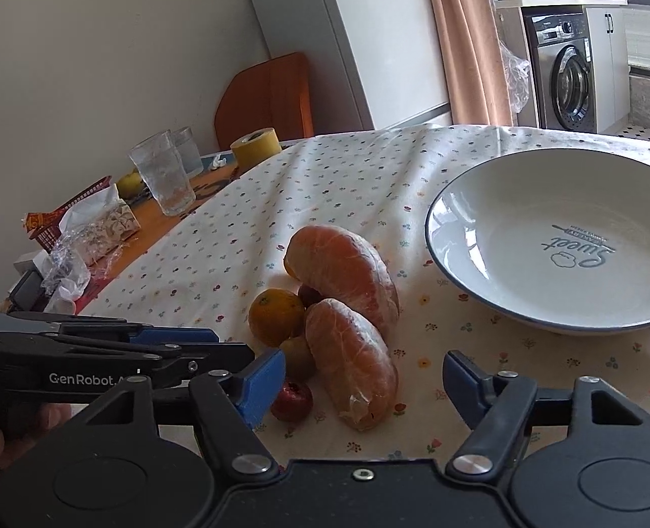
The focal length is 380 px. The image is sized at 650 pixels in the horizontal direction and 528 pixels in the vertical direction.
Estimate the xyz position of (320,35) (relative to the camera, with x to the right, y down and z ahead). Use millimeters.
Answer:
(-29, -672, 966)

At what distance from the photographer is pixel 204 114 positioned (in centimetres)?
128.6

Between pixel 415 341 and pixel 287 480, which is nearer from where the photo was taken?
pixel 287 480

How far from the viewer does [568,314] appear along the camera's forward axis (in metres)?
0.18

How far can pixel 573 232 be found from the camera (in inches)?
9.09

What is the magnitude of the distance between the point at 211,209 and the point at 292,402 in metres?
0.36

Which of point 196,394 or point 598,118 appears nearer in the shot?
point 196,394

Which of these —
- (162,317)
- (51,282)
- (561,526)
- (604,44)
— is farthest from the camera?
(604,44)

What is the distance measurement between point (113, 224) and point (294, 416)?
50.1 centimetres

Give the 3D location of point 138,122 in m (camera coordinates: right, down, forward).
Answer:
(-0.680, -0.499, 1.168)

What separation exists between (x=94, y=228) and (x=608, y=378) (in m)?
0.64

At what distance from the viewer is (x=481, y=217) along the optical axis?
264 mm

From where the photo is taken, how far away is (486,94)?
3.574ft

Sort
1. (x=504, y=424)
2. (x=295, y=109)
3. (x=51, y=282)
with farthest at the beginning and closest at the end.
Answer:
(x=295, y=109)
(x=51, y=282)
(x=504, y=424)

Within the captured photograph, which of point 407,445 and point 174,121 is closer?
point 407,445

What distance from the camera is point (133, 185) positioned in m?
0.78

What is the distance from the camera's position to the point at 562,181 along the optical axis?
0.848 ft

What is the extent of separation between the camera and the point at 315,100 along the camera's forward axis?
1171mm

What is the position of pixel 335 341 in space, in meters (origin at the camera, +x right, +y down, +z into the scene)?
(0.005, 0.041, 0.197)

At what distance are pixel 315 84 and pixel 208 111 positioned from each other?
438 mm

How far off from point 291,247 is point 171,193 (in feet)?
1.26

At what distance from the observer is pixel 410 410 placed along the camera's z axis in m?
0.18

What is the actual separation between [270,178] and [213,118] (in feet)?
3.17
